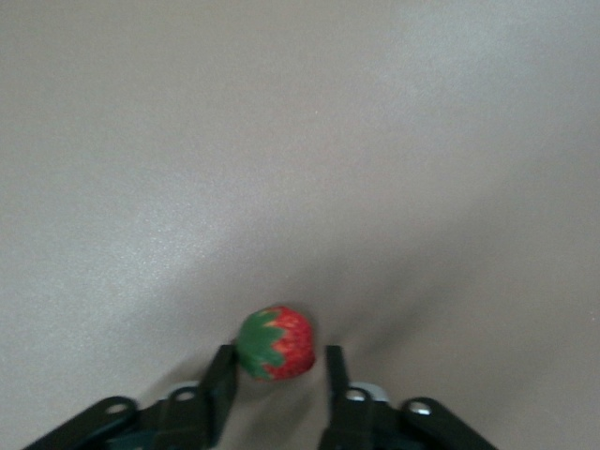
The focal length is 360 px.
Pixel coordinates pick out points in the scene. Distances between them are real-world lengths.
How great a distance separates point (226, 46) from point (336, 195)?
0.09 meters

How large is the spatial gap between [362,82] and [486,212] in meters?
0.09

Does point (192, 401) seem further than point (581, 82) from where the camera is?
No

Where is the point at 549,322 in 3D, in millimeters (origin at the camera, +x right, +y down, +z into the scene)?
(130, 49, 190)

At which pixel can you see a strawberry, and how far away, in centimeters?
[275, 342], 14.3 centimeters

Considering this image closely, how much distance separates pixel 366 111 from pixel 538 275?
0.13m

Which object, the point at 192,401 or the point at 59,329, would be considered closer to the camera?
the point at 192,401

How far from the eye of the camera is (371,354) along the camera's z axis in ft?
0.56

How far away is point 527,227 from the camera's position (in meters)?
0.20

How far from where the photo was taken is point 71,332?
15.0 cm

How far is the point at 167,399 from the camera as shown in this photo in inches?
4.54

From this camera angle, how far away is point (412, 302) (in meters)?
0.18

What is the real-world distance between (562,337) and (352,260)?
0.12 metres

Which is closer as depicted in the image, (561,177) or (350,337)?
(350,337)

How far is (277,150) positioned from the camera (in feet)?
0.57

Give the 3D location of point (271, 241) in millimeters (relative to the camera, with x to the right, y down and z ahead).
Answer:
(-15, 6, 169)

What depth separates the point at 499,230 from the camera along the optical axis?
0.19 m

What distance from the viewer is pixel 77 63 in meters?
0.16
